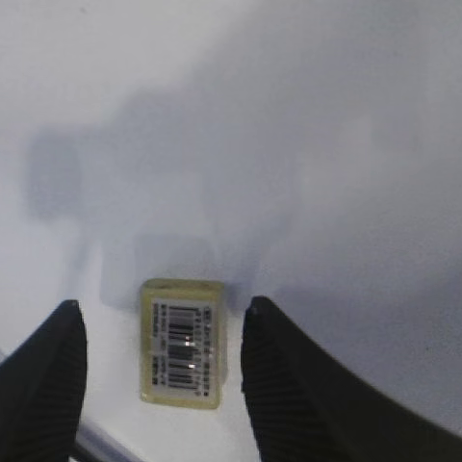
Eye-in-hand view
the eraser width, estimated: 2.3 cm.
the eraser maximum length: 3.3 cm.
